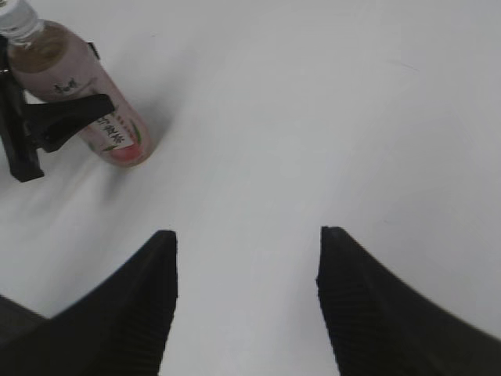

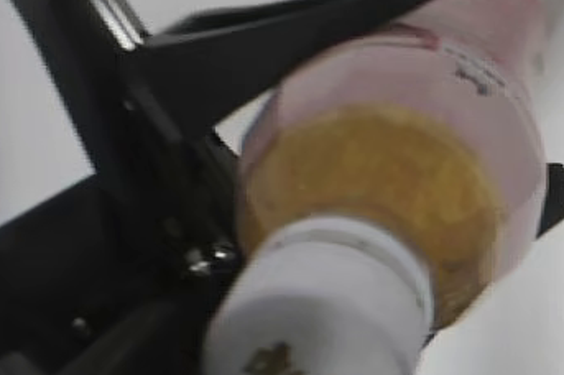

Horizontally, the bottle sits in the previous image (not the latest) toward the left.
